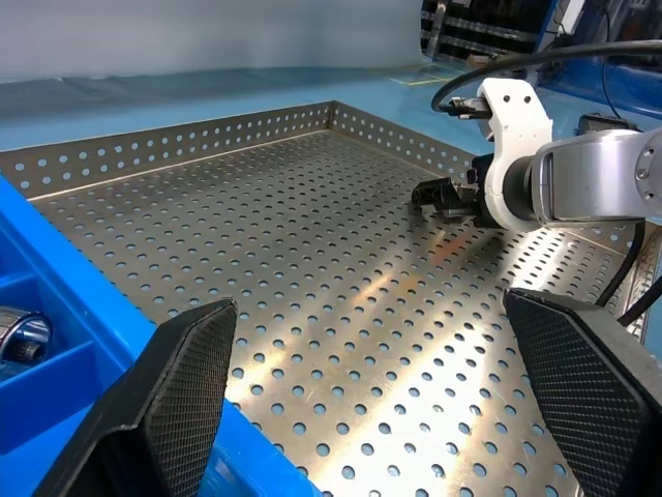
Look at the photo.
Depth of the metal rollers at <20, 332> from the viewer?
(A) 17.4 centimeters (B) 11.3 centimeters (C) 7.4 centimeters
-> A
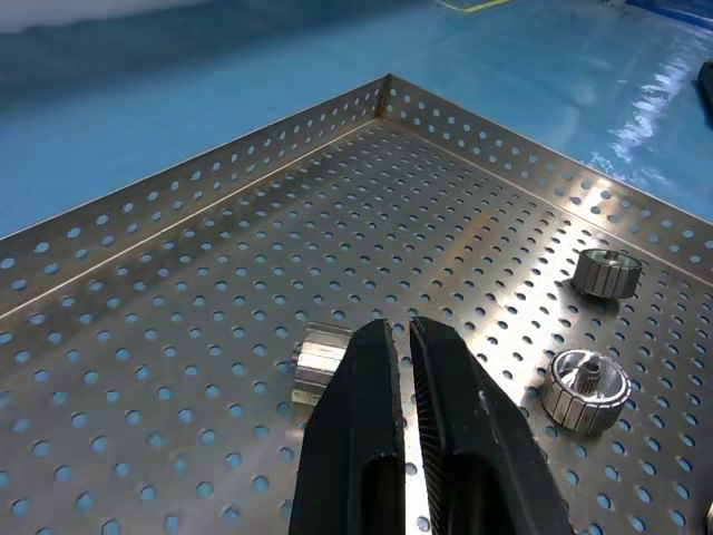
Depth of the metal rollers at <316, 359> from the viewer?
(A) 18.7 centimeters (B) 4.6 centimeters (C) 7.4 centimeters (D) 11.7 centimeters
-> A
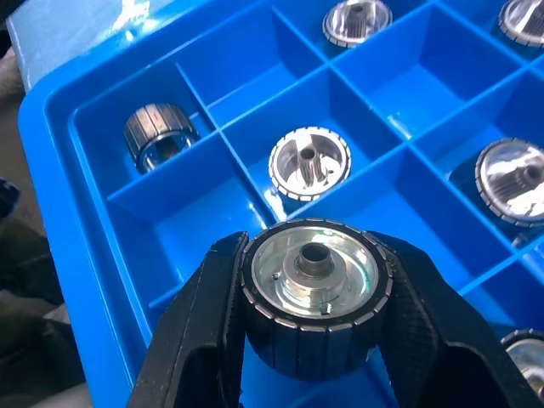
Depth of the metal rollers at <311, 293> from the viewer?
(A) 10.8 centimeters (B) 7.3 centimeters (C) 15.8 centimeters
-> B
